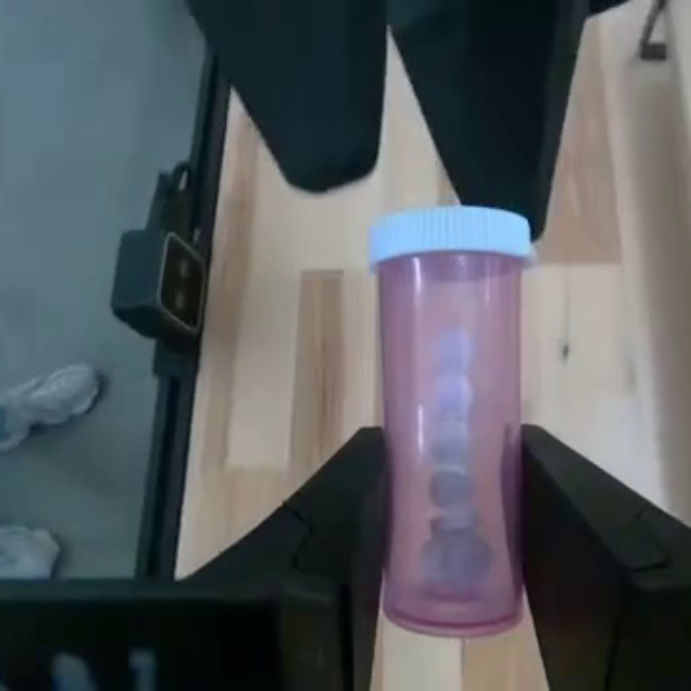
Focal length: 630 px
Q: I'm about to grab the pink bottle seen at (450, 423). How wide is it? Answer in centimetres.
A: 2.1 cm wide.
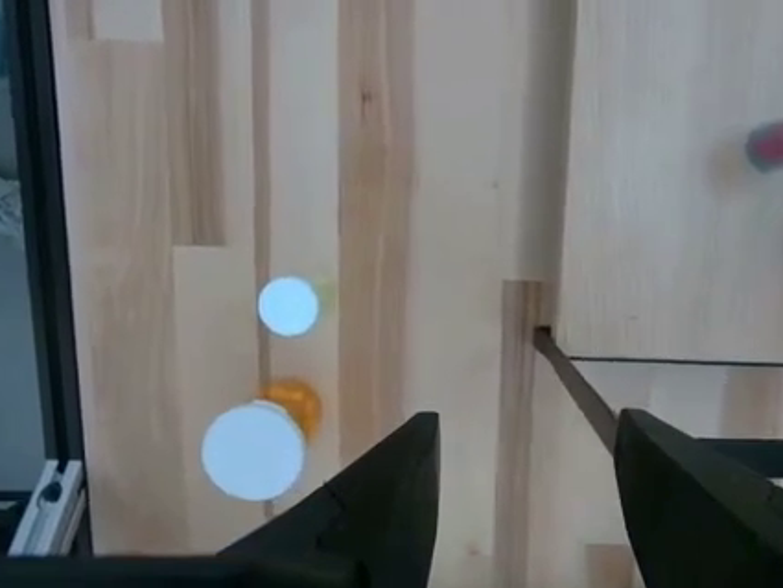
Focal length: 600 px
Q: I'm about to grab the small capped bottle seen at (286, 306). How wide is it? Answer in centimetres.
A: 2.7 cm wide.
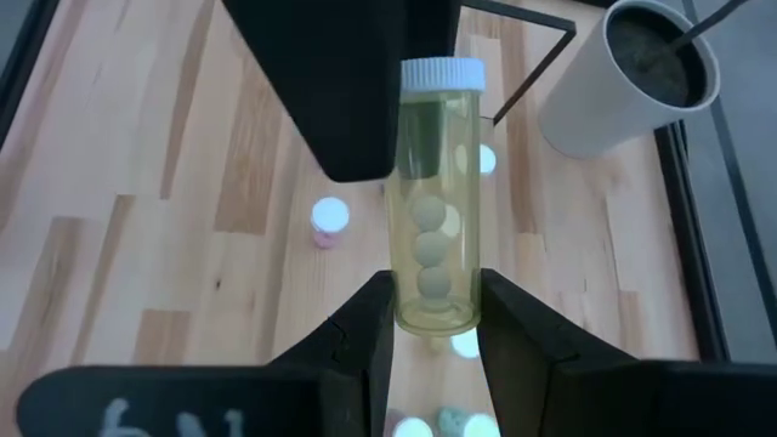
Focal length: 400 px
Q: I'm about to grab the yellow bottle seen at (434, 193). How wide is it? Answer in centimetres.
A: 2.2 cm wide.
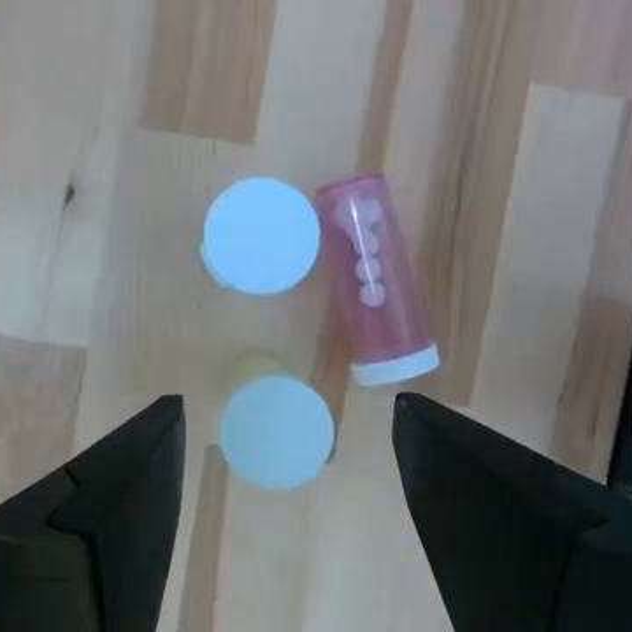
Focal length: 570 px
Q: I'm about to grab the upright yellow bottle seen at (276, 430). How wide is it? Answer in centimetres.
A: 2.6 cm wide.
